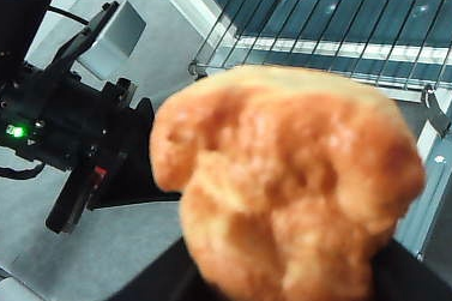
Question: Measure the width of the bread from the image.
A) 9 cm
B) 4 cm
C) 3 cm
D) 6 cm
Answer: B

Question: What's the range from the camera to the bread?
A) 15 cm
B) 5 cm
C) 8 cm
Answer: C

